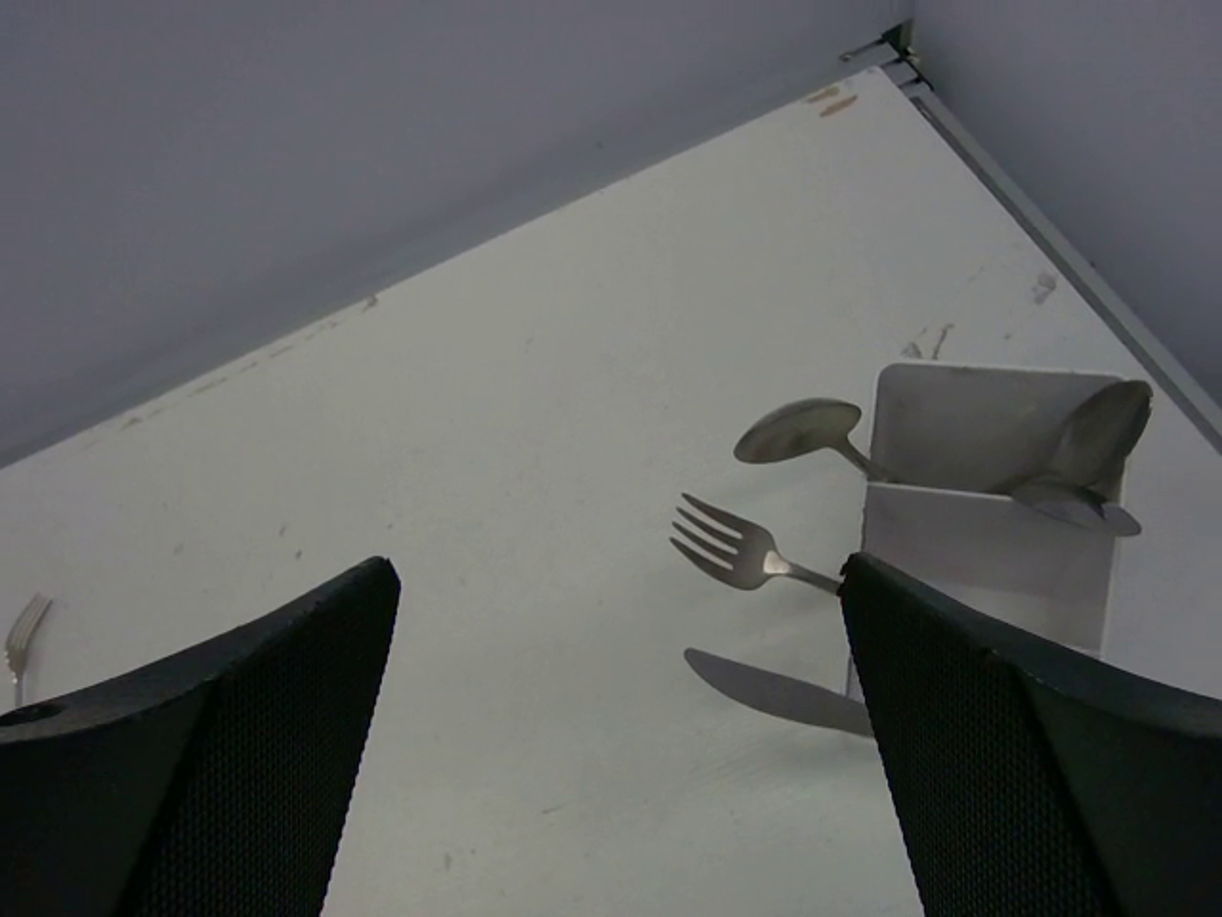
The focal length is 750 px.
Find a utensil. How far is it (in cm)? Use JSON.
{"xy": [739, 558], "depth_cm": 29.5}
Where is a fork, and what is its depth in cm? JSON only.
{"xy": [23, 631], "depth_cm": 55.3}
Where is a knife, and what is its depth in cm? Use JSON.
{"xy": [778, 696], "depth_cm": 29.8}
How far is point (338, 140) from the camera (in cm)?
54.0
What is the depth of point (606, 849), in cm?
38.1
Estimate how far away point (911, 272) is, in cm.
48.6
